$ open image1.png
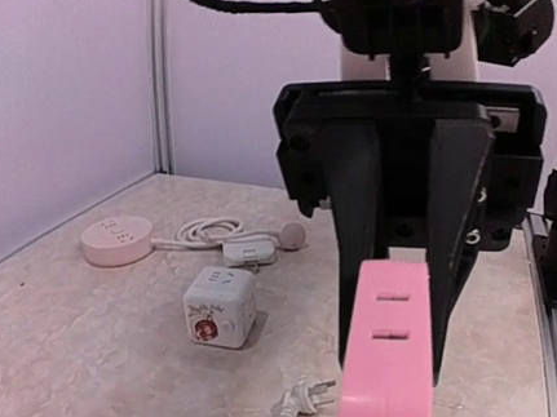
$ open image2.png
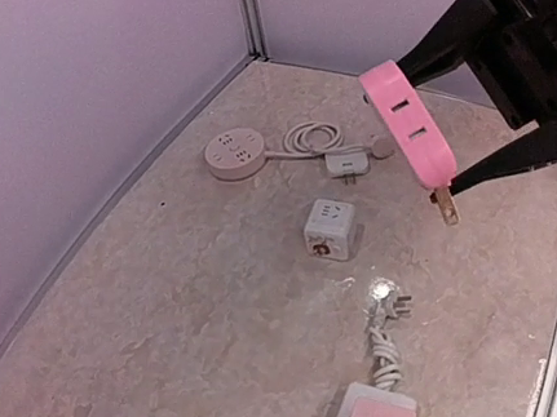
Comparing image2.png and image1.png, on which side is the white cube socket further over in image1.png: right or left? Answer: Left.
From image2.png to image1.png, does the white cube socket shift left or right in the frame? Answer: Left.
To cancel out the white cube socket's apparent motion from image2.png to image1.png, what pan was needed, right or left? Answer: Left.
